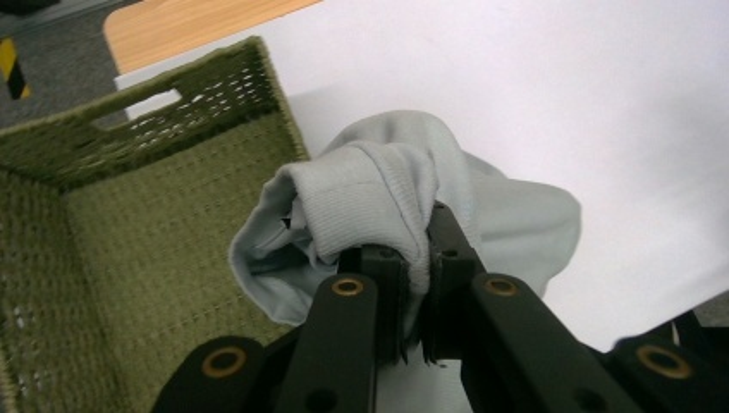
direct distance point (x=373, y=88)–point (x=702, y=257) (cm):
42.0
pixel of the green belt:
green belt not visible
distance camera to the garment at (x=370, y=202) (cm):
9.4
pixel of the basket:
(x=129, y=224)
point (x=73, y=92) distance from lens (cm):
106.7
